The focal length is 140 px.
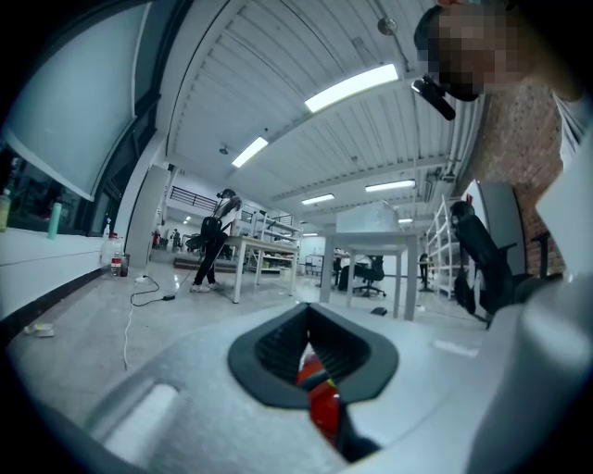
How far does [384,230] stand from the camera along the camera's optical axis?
31.70 inches

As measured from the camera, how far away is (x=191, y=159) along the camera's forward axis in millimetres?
2847

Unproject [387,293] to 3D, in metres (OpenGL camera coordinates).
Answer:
(1.769, -1.211, -2.539)

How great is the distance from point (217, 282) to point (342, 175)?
11.423ft

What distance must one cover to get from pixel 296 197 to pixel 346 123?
2786 millimetres

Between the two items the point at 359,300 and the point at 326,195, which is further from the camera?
the point at 326,195

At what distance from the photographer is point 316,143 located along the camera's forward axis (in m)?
2.42

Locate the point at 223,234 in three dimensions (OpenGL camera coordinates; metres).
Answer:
(-0.975, 0.006, -1.592)

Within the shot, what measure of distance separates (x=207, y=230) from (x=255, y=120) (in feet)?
6.62

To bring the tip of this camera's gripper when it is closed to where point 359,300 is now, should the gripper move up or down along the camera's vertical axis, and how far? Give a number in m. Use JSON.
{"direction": "down", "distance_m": 0.976}

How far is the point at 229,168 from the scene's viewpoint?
3301 millimetres

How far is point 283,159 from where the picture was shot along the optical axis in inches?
116.99

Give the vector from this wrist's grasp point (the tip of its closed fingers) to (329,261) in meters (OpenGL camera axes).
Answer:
(0.157, -0.111, -0.740)

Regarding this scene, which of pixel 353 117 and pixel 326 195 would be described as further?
pixel 326 195

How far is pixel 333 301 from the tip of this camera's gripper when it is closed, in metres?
2.05

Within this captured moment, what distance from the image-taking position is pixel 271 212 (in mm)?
5355

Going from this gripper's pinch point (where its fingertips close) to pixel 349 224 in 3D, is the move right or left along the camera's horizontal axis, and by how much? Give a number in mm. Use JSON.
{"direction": "right", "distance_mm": 354}

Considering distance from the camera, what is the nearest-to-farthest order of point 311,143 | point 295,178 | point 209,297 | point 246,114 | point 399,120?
point 209,297 < point 399,120 < point 246,114 < point 311,143 < point 295,178

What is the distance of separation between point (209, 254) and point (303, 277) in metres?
3.27

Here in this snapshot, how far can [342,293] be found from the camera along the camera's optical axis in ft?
8.29

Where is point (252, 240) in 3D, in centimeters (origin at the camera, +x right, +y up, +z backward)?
(-56.1, -5.7, -150.7)

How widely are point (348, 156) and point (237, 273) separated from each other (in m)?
2.97

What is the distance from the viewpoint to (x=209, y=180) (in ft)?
12.77

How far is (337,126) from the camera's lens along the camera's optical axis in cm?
199.0

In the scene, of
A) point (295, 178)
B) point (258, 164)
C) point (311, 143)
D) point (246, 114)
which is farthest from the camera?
point (295, 178)

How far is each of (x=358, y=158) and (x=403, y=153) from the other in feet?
3.15

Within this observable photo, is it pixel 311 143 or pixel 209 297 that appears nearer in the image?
pixel 209 297
